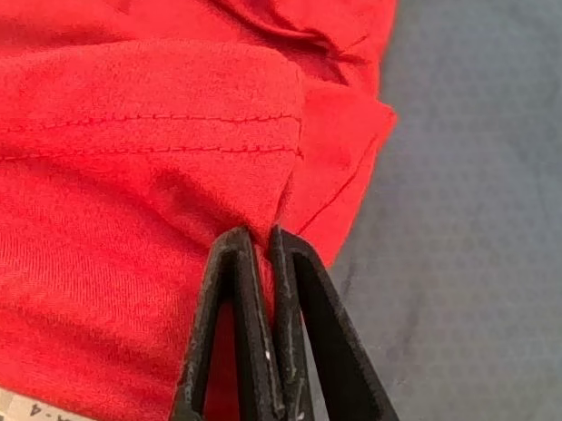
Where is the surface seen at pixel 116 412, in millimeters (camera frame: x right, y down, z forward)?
(-42, 51, 140)

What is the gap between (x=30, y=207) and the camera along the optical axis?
15.4 centimetres

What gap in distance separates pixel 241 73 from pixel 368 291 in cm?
10.7

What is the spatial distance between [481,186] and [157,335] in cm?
15.3

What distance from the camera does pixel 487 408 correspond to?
21.5cm

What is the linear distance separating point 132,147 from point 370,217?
0.113 m

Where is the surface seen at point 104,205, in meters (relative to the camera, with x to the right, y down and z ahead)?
(-0.049, -0.002, 0.155)

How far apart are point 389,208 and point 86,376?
13.7 cm

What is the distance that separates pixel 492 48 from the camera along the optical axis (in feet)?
0.835

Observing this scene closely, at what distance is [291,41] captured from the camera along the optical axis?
0.223 m

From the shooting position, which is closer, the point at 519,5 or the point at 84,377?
the point at 84,377

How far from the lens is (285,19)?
217mm

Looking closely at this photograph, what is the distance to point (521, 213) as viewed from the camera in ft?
0.783

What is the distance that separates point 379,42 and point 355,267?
85 millimetres

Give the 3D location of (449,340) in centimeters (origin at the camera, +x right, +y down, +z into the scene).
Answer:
(6.2, 4.9, 22.2)

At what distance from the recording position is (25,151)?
15.6 cm

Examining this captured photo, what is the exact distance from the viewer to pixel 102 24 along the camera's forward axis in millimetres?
206

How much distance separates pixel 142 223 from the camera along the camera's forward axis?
0.154m

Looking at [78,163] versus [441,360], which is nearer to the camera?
[78,163]

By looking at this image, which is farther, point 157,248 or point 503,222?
point 503,222

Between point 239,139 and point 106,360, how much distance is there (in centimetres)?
6.7
